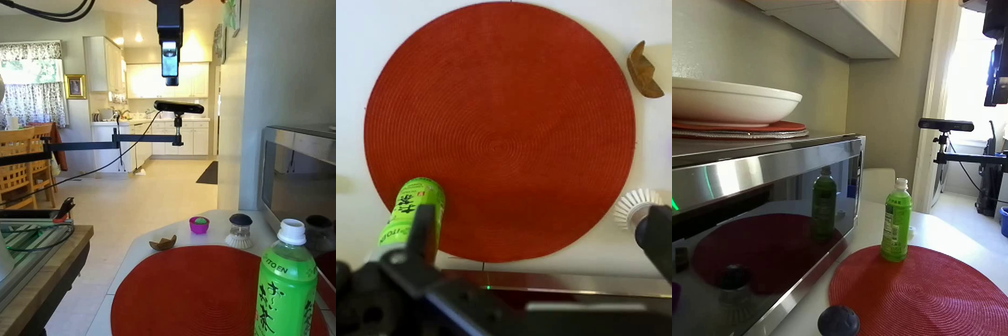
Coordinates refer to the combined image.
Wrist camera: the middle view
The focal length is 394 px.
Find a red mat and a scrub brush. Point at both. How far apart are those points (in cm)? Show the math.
Red mat: pixel (499, 88), depth ≈ 52.4 cm
Scrub brush: pixel (636, 201), depth ≈ 56.8 cm
Difference across the image ≈ 25.3 cm
Depth difference = 56.8 - 52.4 = 4.4 cm
Total distance = √(difference across the image² + depth difference²) = √(25.3² + 4.4²) = 25.7 cm
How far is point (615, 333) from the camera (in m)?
0.088
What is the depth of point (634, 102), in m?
0.532
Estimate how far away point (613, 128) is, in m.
0.541
